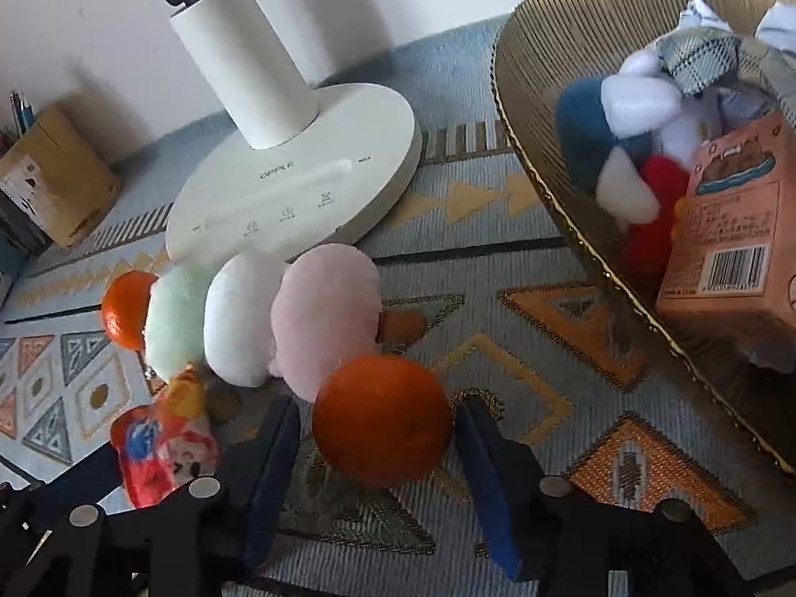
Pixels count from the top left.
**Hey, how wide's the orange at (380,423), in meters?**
0.037 m.

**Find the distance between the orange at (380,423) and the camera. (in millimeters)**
100 mm.

